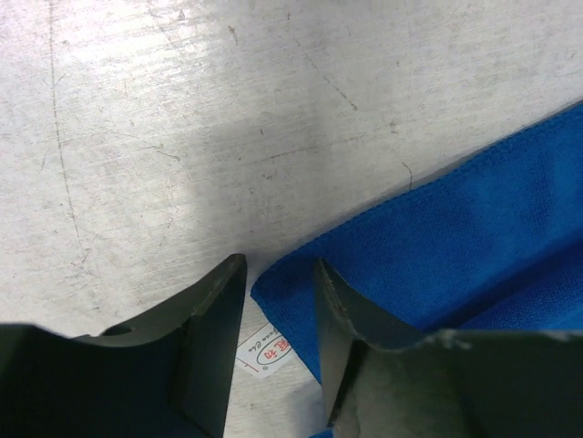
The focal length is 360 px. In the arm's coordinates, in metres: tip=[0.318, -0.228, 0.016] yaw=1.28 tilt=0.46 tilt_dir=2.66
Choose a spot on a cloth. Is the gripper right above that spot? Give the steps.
Cloth: pixel (478, 248)
Spot straight below the gripper: (277, 261)
Gap right in the image ≈ 0.089 m
Gap up in the image ≈ 0.004 m
Image right, in the arm's axes = (cos(yaw), sin(yaw)) = (cos(1.28), sin(1.28)) = (0.287, 0.958)
Image up, in the arm's axes = (-sin(yaw), cos(yaw)) = (-0.958, 0.287)
Move = gap right × image right + gap up × image up = 0.089 × (0.287, 0.958) + 0.004 × (-0.958, 0.287) = (0.022, 0.086) m
Target = tip + move = (0.318, -0.228) + (0.022, 0.086) = (0.340, -0.142) m
Length of the move = √(0.022² + 0.086²) = 0.089 m
Lined up (within 0.02 m)? 0.089 ≥ 0.02, so no
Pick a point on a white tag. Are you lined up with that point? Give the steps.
White tag: pixel (266, 351)
Spot straight below the gripper: (277, 261)
Gap right in the image ≈ -0.006 m
Gap up in the image ≈ -0.054 m
Image right, in the arm's axes = (cos(yaw), sin(yaw)) = (cos(1.28), sin(1.28)) = (0.287, 0.958)
Image up, in the arm's axes = (-sin(yaw), cos(yaw)) = (-0.958, 0.287)
Move = gap right × image right + gap up × image up = -0.006 × (0.287, 0.958) + (-0.054) × (-0.958, 0.287) = (0.050, -0.021) m
Target = tip + move = (0.318, -0.228) + (0.050, -0.021) = (0.368, -0.249) m
Length of the move = √(0.050² + (-0.021)²) = 0.054 m
Lined up (within 0.02 m)? 0.054 ≥ 0.02, so no
